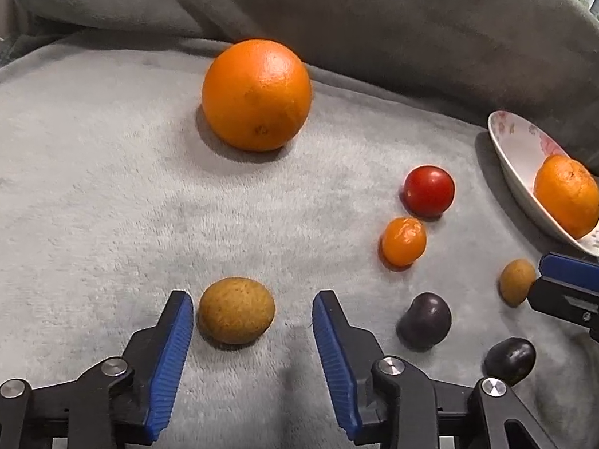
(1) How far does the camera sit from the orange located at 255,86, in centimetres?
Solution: 17.1 centimetres
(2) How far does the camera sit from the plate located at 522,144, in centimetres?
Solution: 28.4 centimetres
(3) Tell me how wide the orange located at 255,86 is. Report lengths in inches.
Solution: 2.4 inches
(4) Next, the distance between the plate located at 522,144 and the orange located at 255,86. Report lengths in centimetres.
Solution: 30.2 centimetres
